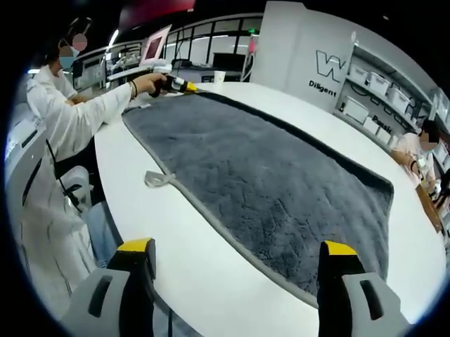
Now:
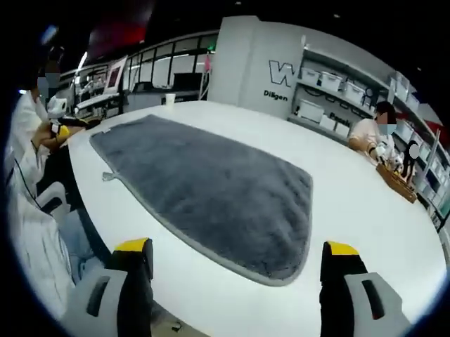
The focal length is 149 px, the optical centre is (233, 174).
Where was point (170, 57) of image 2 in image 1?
[209, 37]
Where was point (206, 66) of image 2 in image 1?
[249, 48]
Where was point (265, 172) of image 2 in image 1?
[355, 192]
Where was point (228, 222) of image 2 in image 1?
hidden
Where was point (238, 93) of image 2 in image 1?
[283, 80]
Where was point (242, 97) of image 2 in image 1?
[287, 84]
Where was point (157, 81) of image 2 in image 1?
[195, 59]
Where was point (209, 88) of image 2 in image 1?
[252, 70]
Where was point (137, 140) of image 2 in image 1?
[192, 121]
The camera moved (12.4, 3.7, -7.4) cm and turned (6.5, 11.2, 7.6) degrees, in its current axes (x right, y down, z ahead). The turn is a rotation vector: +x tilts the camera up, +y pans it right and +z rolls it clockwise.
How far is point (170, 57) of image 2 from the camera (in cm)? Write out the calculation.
In image 1: (209, 37)
Lens distortion: too large to triangulate
Estimated depth: about 327.6 cm
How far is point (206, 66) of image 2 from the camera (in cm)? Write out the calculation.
In image 1: (249, 48)
Lens distortion: too large to triangulate
Estimated depth: about 230.1 cm
